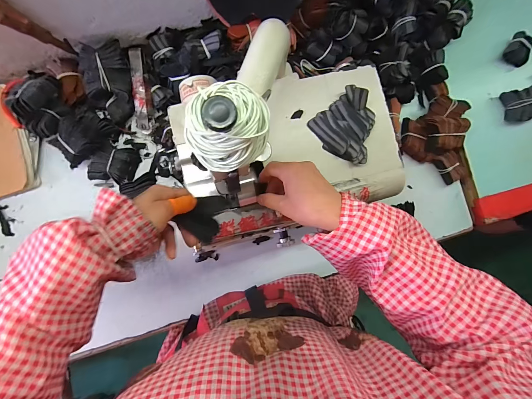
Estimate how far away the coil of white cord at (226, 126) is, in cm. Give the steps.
Opposite edges: (225, 80), (225, 172)
Real span ~ 7.3 cm
Span in pixels = 172 - 80 = 92 px
Focal length ~ 260 px
Depth = focal length * real span / span in pixels = 260 * 7.3 / 92 = 20.6 cm
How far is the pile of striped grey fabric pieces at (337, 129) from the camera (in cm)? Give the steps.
Opposite edges: (353, 84), (353, 164)
Real span ~ 12.3 cm
Span in pixels = 164 - 84 = 80 px
Depth = focal length * real span / span in pixels = 260 * 12.3 / 80 = 40.0 cm
